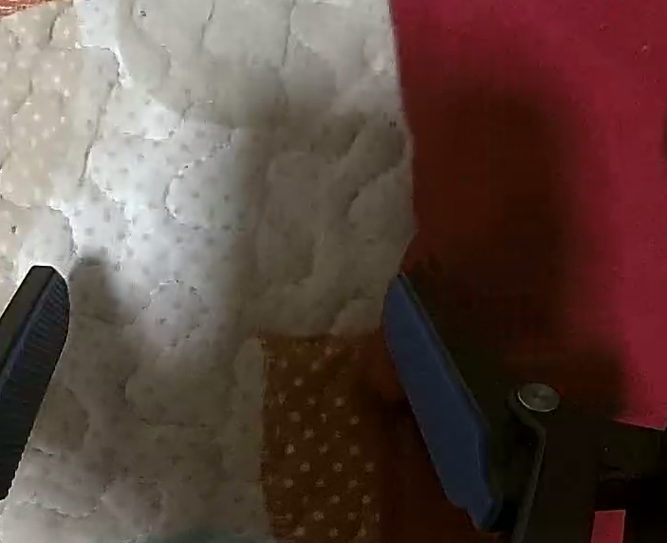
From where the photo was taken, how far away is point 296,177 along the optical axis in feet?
0.471

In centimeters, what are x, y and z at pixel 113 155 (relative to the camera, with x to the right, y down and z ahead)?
(-5.4, -2.8, 13.5)

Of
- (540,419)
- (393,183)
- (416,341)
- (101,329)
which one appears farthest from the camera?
(393,183)

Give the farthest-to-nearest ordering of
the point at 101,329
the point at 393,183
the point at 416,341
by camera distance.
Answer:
1. the point at 393,183
2. the point at 101,329
3. the point at 416,341

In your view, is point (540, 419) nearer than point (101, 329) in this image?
Yes

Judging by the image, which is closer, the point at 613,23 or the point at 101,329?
the point at 101,329

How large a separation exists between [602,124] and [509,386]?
88 mm

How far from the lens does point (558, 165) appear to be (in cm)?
13.6

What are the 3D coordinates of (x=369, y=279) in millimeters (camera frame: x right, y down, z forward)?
(9, 2, 142)

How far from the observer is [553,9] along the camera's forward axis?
148 millimetres

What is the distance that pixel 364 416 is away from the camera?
0.442 ft

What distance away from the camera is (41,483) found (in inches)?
4.49

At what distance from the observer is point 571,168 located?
0.137 m

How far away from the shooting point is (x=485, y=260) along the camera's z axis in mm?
134

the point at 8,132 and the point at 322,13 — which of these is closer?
the point at 8,132

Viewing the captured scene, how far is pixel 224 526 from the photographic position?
0.121 meters

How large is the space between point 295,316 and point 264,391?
0.062ft

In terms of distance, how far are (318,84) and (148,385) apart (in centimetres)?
8.8

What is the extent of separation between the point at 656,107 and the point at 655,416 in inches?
3.32

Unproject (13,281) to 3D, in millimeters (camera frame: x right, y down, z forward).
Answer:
(-74, 5, 123)

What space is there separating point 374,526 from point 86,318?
0.270ft

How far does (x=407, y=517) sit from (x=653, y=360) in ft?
0.231

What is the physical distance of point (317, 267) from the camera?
14.0 centimetres
